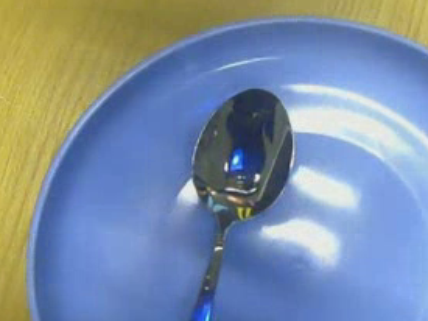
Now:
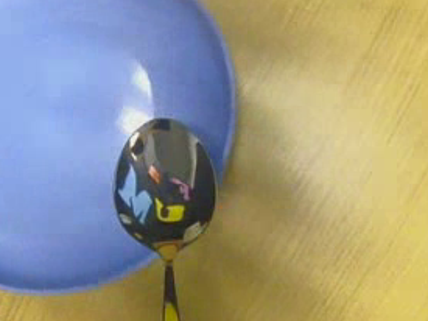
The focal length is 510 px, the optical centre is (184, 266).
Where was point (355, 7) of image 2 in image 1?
out of view
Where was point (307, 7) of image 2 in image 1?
out of view
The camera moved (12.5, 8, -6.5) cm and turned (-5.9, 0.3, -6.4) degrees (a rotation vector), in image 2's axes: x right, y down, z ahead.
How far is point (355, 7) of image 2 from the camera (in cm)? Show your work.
Same point in image 1: out of view, so can't triangulate
Depth ≈ 23.8 cm
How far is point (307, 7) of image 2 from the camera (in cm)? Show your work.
Same point in image 1: out of view, so can't triangulate
Depth ≈ 24.0 cm
